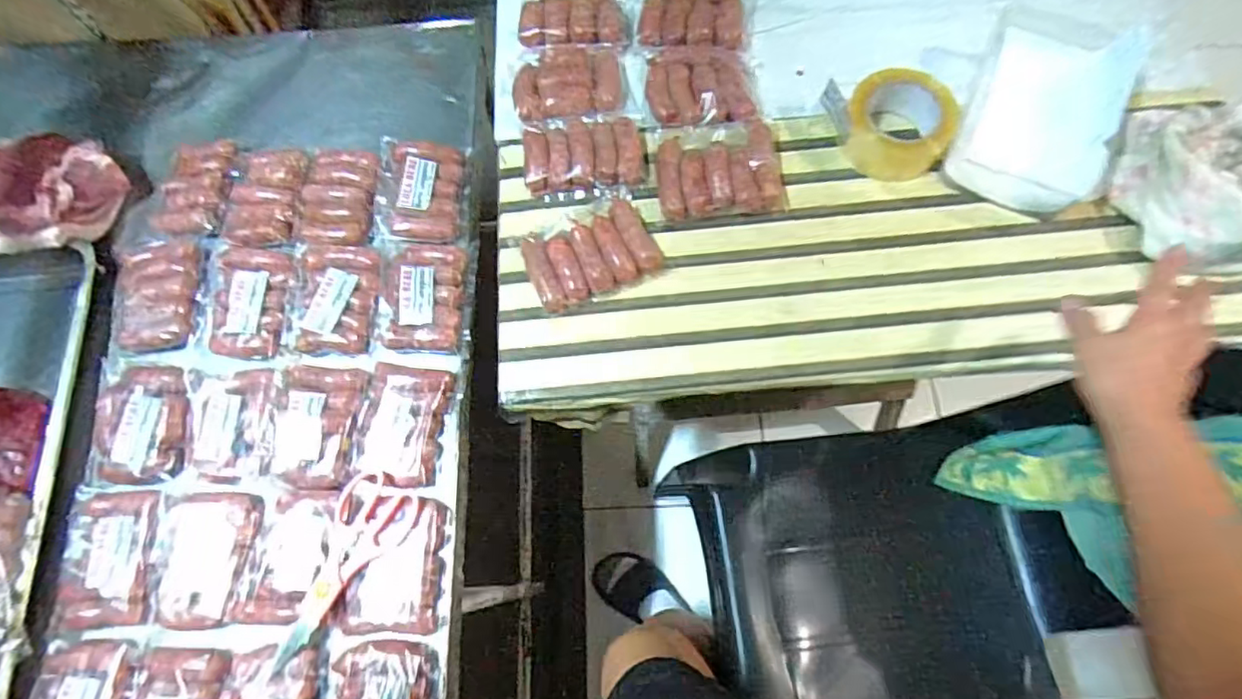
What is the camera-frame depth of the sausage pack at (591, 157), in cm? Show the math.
Edge pixels: (523, 164), (645, 150)
Physical size across the line of sight ≈ 13.8 cm
Size in pixels = sqrt((645 - 523)^2 + (164 - 150)^2) = 123 px
Focal length ≈ 600 px
Depth = focal length * physical size / size in pixels = 600 * 13.8 / 123 = 67.3 cm
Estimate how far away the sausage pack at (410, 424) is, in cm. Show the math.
Edge pixels: (416, 367), (389, 484)
Physical size across the line of sight ≈ 12.9 cm
Size in pixels = sqrt((416 - 389)^2 + (484 - 367)^2) = 120 px
Depth = focal length * physical size / size in pixels = 600 * 12.9 / 120 = 64.5 cm
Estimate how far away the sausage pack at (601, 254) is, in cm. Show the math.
Edge pixels: (530, 283), (647, 230)
Physical size across the line of sight ≈ 13.7 cm
Size in pixels = sqrt((647 - 530)^2 + (283 - 230)^2) = 128 px
Depth = focal length * physical size / size in pixels = 600 * 13.7 / 128 = 64.2 cm
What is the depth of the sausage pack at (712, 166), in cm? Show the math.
Edge pixels: (656, 182), (781, 164)
Physical size across the line of sight ≈ 14.0 cm
Size in pixels = sqrt((781 - 656)^2 + (182 - 164)^2) = 126 px
Depth = focal length * physical size / size in pixels = 600 * 14.0 / 126 = 66.7 cm
